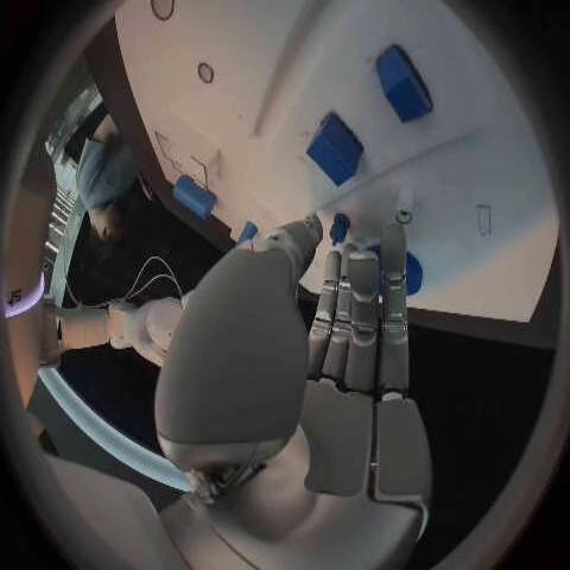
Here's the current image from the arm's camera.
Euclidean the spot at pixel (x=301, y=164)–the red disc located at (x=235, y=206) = Not found.
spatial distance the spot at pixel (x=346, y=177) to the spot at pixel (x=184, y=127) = 5 in.
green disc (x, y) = Not in view.
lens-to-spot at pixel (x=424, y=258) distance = 4 in.
